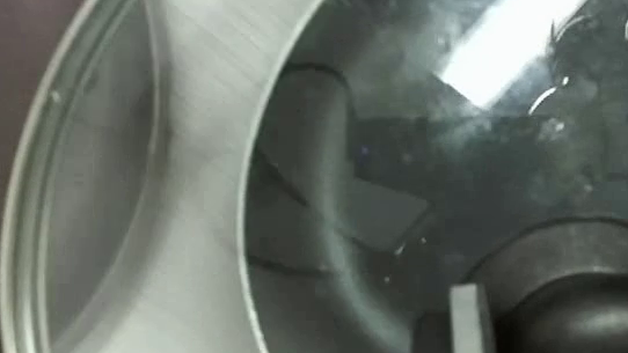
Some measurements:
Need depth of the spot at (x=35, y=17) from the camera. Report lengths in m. about 0.363 meters
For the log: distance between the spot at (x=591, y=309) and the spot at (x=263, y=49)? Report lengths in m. about 0.239 meters
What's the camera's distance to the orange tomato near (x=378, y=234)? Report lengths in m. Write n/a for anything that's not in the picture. n/a
